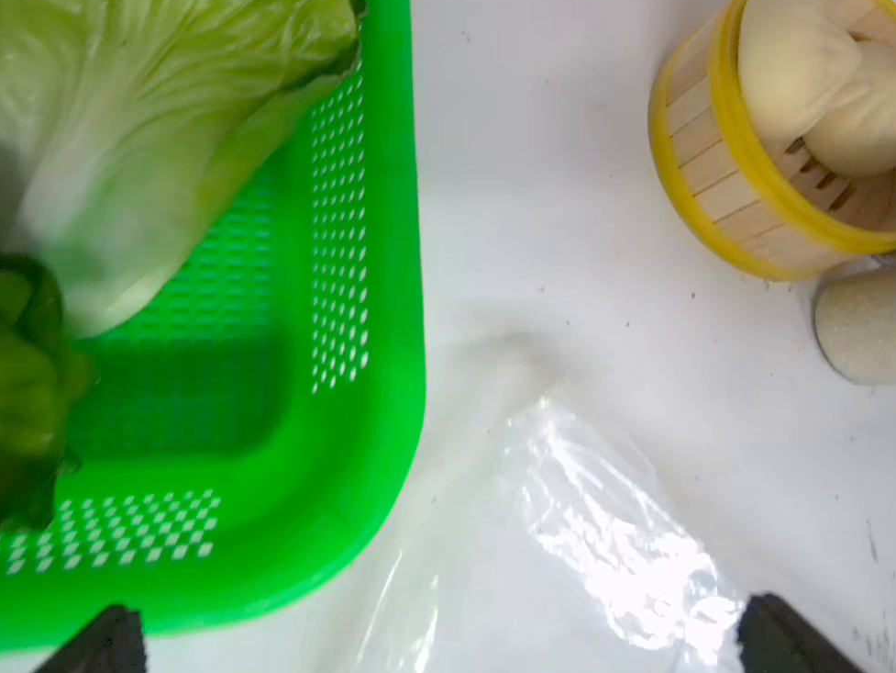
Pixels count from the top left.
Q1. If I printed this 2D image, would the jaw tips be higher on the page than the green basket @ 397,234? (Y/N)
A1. N

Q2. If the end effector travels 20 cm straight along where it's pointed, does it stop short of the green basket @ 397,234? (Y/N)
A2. N

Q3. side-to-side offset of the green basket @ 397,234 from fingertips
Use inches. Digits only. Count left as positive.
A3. 0.5

